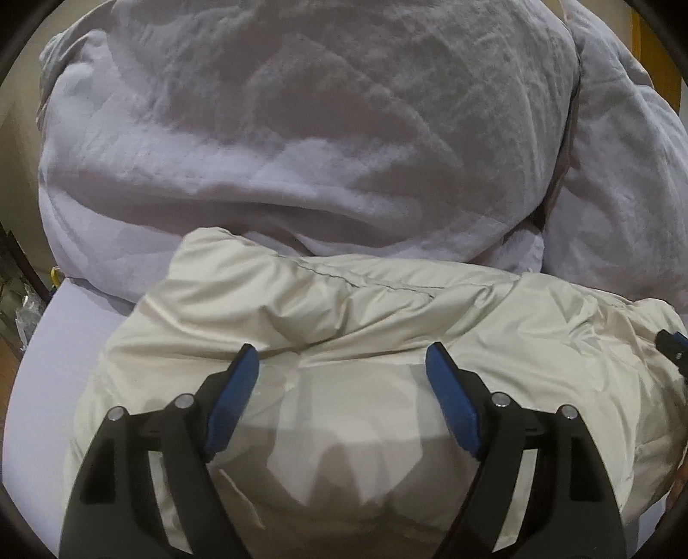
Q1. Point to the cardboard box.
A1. This image doesn't seem to have a cardboard box in it.

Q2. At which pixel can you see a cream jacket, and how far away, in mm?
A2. 344,326, 133 millimetres

